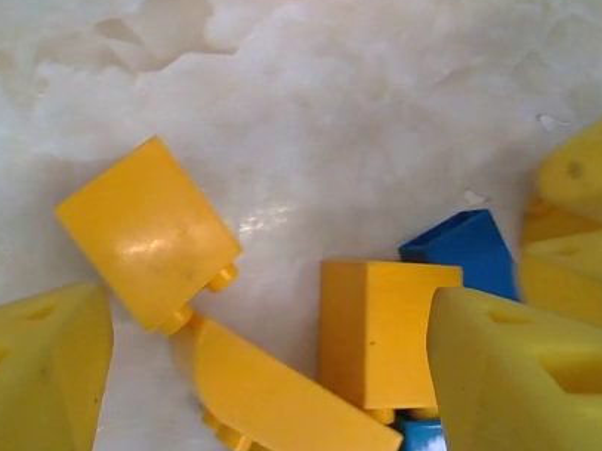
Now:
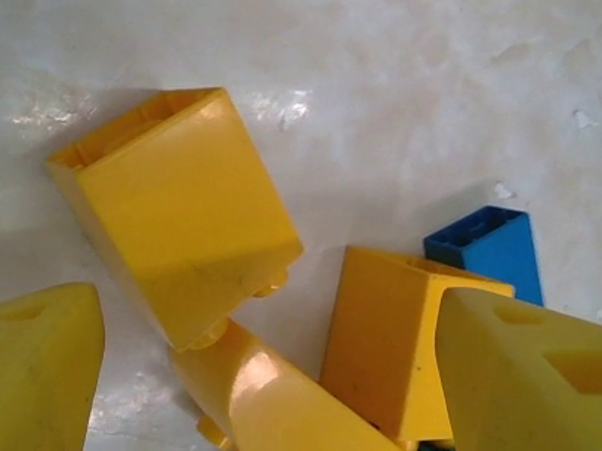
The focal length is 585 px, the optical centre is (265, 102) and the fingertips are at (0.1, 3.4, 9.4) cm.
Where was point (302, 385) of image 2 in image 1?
[265, 362]
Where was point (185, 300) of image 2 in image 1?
[147, 292]
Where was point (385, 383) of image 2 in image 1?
[352, 364]
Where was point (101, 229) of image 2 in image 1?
[80, 248]
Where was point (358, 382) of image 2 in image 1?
[337, 370]
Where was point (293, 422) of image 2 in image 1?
[258, 391]
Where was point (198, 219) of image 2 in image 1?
[147, 231]
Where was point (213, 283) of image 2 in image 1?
[168, 278]
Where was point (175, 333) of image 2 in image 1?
[143, 317]
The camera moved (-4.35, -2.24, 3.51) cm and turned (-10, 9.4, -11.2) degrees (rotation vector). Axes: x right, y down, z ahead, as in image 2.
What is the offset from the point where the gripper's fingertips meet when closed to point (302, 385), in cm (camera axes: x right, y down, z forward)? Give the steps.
In image 1: (265, 362)
Lens distortion: small
Without the rotation = (265, 362) rotated by (10, -9.4, 11.2) degrees = (132, 238)
Parallax in x = 132 - 302 = -170 px
Pixels from centre = 132 - 265 = -133 px
Depth = (focal length * move right - pixels from centre * move ahead) / parallax = (585 * (-4.35) - (-133) * 3.51) / (-170) = (-2544.75 - (-466.83)) / (-170) = -2077.92 / (-170) = 12.2 cm
Right of the camera = (x - centre x) * depth / focal length = (302 - 265) * 12.2 / 585 = 0.8 cm
Down from the camera = (y - centre y) * depth / focal length = (385 - 102) * 12.2 / 585 = 5.9 cm
From the fingertips = (right, down, depth) - fingertips = (0.8, 5.9, 12.2) - (0.1, 3.4, 9.4) = (0.7, 2.5, 2.8) cm
Between the fingers? no
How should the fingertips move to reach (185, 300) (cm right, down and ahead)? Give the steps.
In image 1: (147, 292)
Lens distortion: small
Without the rotation = (147, 292) rotated by (10, -9.4, 11.2) degrees = (24, 155)
Parallax in x = 24 - 185 = -161 px
Pixels from centre = 24 - 265 = -241 px
Depth = (focal length * move right - pixels from centre * move ahead) / parallax = (585 * (-4.35) - (-241) * 3.51) / (-161) = (-2544.75 - (-845.91)) / (-161) = -1698.84 / (-161) = 10.6 cm
Right of the camera = (x - centre x) * depth / focal length = (185 - 265) * 10.6 / 585 = -1.4 cm
Down from the camera = (y - centre y) * depth / focal length = (300 - 102) * 10.6 / 585 = 3.6 cm
From the fingertips = (right, down, depth) - fingertips = (-1.4, 3.6, 10.6) - (0.1, 3.4, 9.4) = (-1.5, 0.2, 1.2) cm
Between the fingers? maybe
